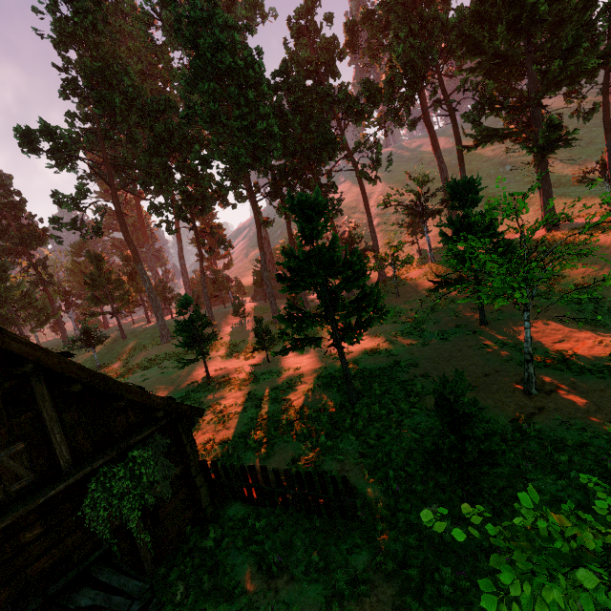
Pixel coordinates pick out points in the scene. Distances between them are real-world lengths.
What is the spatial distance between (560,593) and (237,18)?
62385 mm

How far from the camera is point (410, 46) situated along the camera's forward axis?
2839 cm

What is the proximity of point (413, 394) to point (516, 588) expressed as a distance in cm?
1034

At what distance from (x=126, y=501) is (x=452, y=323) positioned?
19.1 m

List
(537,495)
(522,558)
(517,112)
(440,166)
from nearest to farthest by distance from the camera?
(522,558)
(537,495)
(517,112)
(440,166)

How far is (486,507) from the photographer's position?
643cm

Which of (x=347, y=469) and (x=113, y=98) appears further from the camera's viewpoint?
(x=113, y=98)

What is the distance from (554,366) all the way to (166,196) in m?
33.6

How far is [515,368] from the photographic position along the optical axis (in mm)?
13609

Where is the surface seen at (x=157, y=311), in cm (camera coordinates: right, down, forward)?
(-1651, 69, 3397)

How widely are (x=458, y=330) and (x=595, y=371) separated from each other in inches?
272

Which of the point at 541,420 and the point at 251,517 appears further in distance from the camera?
the point at 541,420

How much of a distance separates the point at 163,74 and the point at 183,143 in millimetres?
22942

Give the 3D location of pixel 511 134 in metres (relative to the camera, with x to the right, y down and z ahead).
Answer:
(17.66, -14.71, 26.22)

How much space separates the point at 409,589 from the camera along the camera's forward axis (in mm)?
5961

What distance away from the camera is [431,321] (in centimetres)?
2120

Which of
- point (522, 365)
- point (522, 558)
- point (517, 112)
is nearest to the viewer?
point (522, 558)

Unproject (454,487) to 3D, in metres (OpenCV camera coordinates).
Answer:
(4.01, 4.88, 8.20)

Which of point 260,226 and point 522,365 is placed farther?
point 260,226

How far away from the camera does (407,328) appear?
20.9m

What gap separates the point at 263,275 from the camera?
3247 cm

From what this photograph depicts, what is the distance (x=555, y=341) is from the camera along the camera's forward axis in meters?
15.2

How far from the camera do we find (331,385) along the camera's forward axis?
14.9 m
